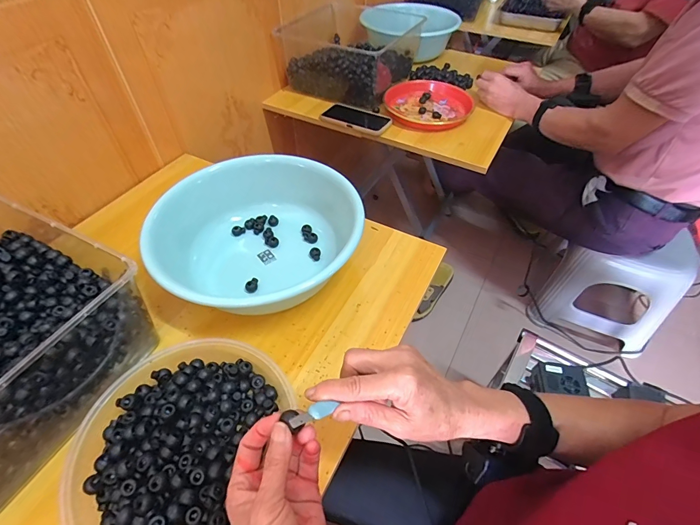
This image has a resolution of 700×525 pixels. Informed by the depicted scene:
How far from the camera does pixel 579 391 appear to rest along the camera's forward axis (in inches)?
22.85

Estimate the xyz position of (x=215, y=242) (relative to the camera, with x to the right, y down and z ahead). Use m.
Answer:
(-0.215, -0.033, 0.579)

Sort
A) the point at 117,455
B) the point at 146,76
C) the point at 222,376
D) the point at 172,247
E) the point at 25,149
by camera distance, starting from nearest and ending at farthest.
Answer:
the point at 117,455 → the point at 222,376 → the point at 172,247 → the point at 25,149 → the point at 146,76

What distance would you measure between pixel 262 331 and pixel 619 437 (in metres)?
0.40

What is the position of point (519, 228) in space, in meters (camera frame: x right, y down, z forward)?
(0.580, -0.116, 1.236)

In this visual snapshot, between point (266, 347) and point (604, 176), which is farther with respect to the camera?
point (604, 176)

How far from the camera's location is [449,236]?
125.7cm

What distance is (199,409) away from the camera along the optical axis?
400mm

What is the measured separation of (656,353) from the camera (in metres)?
1.44

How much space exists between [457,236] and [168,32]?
98.9 cm

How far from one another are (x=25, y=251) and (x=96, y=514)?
0.33m

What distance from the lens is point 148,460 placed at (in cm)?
36.8

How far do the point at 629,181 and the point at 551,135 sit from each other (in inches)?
6.93

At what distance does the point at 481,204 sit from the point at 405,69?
1.833ft

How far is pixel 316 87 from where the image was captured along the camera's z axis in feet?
2.97

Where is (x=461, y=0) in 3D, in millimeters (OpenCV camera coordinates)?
(338, -797, 1100)

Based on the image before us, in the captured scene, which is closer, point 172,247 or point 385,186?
point 172,247

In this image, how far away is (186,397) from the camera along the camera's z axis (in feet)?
1.33

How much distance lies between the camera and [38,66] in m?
0.52

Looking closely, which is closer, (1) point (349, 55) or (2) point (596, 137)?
(2) point (596, 137)

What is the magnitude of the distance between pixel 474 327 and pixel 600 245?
14.89 inches

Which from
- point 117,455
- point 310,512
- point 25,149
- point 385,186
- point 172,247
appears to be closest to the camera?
point 310,512

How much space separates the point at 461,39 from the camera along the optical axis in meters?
1.36
